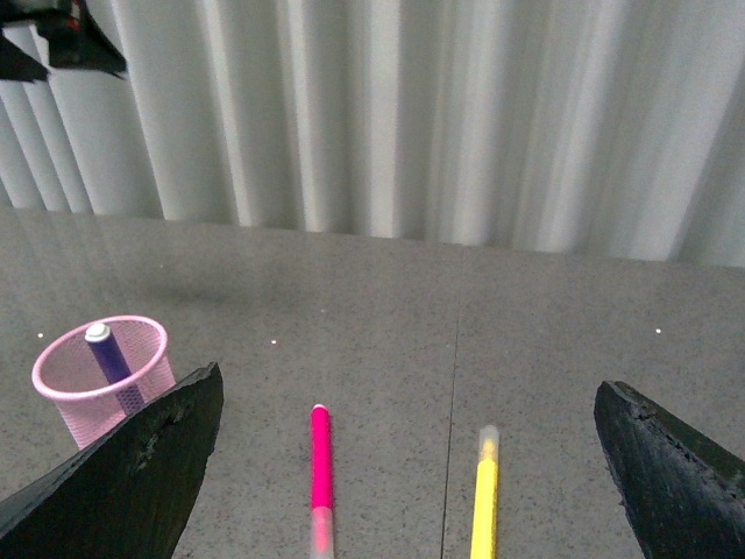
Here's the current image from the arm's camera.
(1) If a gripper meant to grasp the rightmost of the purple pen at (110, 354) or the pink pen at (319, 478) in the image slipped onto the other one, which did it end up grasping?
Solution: The purple pen.
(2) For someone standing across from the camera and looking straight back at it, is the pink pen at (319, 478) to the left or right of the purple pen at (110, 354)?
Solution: Left.
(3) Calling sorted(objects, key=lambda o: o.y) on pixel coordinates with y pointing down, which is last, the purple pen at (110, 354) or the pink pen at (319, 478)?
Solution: The pink pen.
